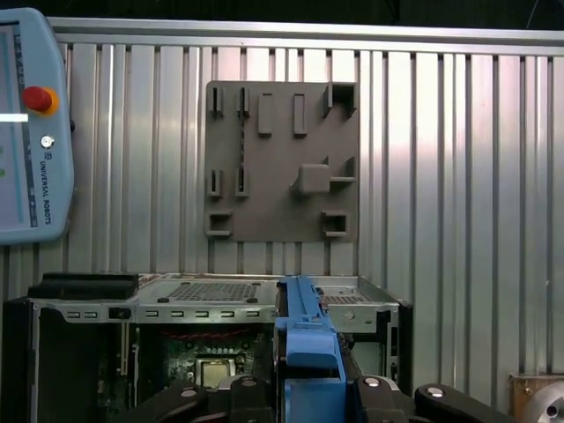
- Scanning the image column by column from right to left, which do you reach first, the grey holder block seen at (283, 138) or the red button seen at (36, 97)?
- the grey holder block
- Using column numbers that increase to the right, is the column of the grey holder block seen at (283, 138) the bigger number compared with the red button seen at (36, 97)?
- yes
